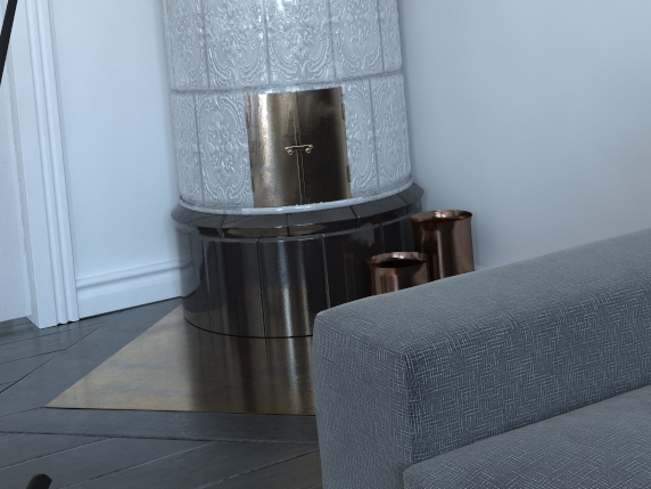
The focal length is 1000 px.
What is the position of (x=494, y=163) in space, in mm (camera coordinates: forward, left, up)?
(2764, -463, 221)

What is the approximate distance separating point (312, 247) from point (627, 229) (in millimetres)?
825

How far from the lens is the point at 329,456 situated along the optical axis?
4.38ft

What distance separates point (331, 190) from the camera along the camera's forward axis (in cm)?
276

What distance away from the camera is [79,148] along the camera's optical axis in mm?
3085

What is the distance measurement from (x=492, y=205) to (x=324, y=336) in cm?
160

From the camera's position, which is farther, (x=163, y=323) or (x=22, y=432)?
(x=163, y=323)

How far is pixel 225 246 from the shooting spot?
2.80 metres

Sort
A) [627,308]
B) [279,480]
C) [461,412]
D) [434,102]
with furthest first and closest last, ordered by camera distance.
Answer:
1. [434,102]
2. [279,480]
3. [627,308]
4. [461,412]

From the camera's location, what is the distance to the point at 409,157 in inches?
119

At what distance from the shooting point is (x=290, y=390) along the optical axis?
2419 millimetres

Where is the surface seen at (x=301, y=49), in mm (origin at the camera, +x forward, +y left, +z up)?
(2660, 65, 520)

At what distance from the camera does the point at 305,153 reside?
273 centimetres

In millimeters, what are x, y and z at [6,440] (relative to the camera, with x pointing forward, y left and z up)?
(2273, 696, -419)

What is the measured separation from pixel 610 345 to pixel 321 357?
0.36 meters

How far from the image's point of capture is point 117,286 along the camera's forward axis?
3209 millimetres

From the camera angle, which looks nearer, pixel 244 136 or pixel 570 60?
pixel 570 60

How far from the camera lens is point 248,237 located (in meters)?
2.76

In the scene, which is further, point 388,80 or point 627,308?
point 388,80

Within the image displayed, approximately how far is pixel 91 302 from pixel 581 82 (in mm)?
1639

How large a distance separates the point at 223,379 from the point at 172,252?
2.82 ft

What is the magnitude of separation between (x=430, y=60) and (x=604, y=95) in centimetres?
69

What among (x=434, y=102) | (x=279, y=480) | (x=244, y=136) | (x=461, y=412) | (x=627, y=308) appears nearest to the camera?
(x=461, y=412)
